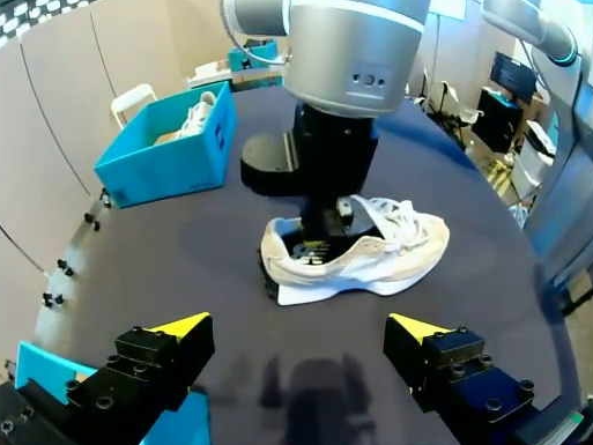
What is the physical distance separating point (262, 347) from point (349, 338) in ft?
0.384

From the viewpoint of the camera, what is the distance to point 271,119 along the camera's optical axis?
2.363ft

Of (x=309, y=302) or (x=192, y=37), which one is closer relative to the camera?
(x=309, y=302)

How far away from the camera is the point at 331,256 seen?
0.313 meters

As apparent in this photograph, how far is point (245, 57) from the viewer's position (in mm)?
1386

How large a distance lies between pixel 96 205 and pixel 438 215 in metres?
2.551

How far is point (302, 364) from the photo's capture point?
10.95 inches

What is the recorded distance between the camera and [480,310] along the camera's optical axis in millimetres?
287

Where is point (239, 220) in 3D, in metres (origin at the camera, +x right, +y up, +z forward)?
(-0.106, 0.004, 0.451)

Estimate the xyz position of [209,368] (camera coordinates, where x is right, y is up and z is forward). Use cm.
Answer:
(-12.0, -19.9, 27.8)

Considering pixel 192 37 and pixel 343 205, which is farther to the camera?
pixel 192 37

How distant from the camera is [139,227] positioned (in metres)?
0.466

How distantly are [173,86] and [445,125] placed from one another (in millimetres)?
2776

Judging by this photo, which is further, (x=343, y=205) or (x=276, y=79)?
(x=276, y=79)

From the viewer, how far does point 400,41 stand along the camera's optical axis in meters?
0.110

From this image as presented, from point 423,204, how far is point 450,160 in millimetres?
213

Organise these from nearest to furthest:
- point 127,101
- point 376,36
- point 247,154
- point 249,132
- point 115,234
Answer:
1. point 376,36
2. point 247,154
3. point 115,234
4. point 249,132
5. point 127,101

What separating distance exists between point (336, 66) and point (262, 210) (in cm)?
35.3

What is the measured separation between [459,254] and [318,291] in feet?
0.853

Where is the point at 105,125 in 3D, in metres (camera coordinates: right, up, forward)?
(-1.879, 0.960, 1.720)

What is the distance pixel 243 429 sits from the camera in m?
0.220

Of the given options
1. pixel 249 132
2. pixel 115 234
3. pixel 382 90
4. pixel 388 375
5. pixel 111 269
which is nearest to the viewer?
pixel 382 90

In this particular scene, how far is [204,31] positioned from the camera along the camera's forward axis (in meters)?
1.743
